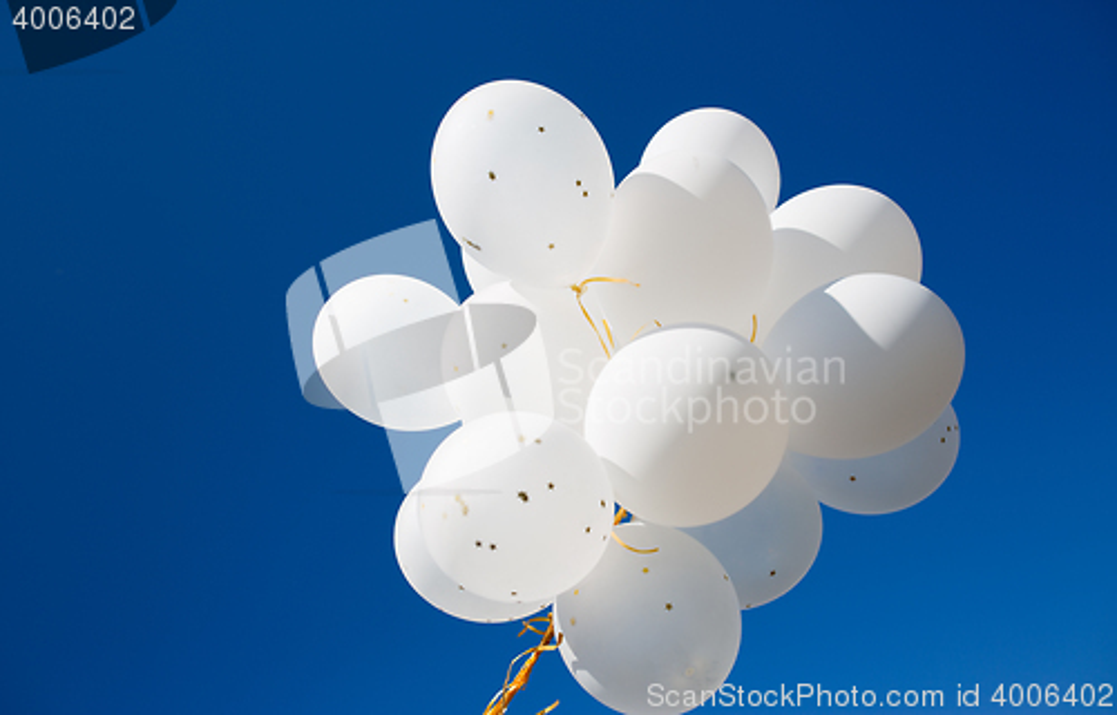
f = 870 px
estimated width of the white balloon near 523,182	0.232 meters
